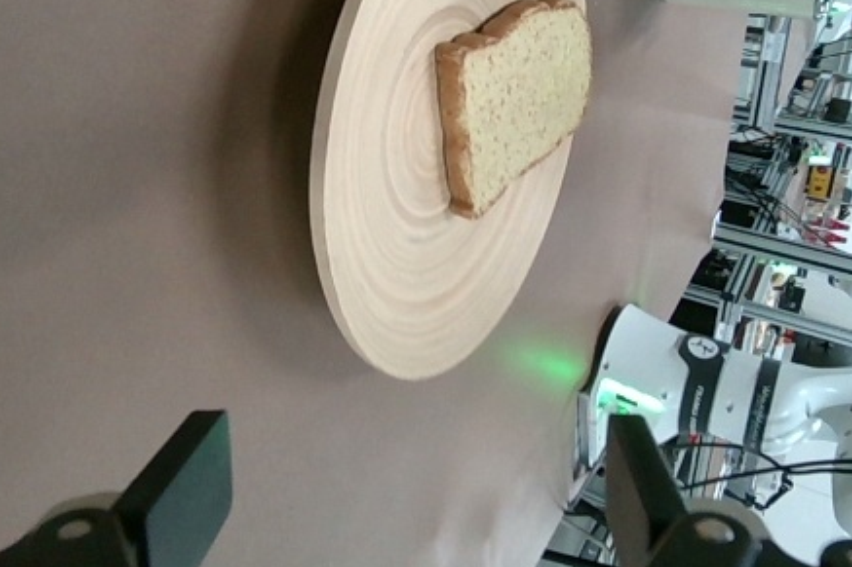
What about the round pale wooden plate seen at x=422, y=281, within 40 centimeters of the jaw tips? Return a boolean. true
